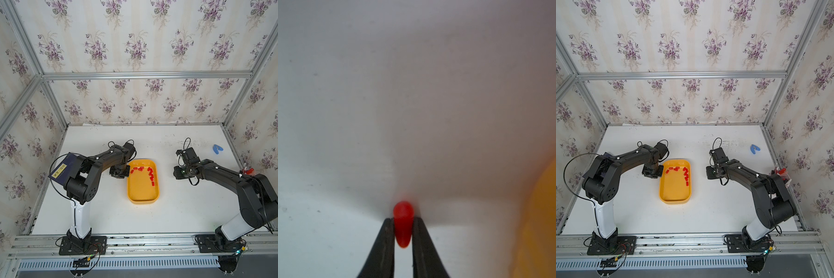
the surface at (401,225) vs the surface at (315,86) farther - the surface at (401,225)
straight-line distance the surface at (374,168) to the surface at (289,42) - 7 centimeters
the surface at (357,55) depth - 6 centimeters
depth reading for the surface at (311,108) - 7 centimeters
